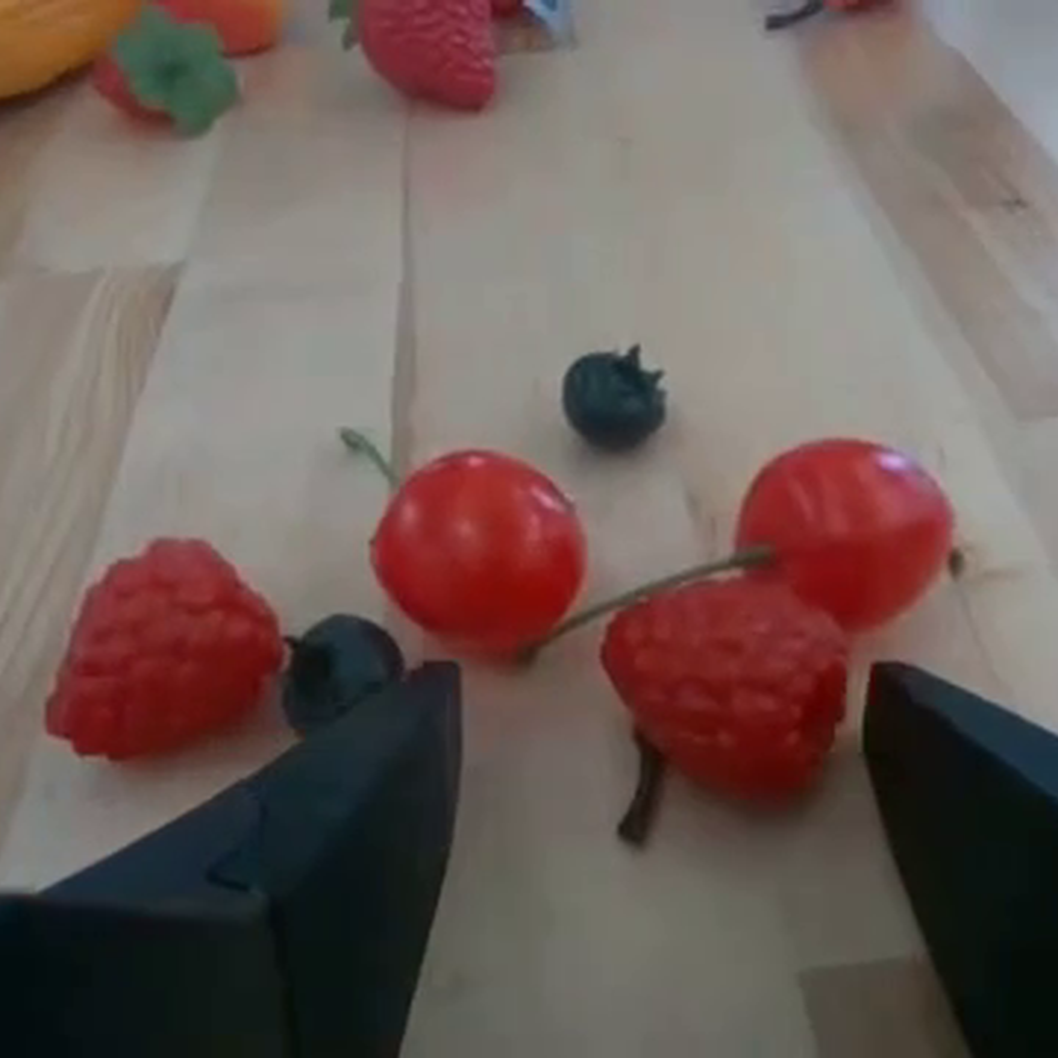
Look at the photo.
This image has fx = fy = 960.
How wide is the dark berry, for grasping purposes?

~0.6 inches

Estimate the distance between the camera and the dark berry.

~5.5 inches

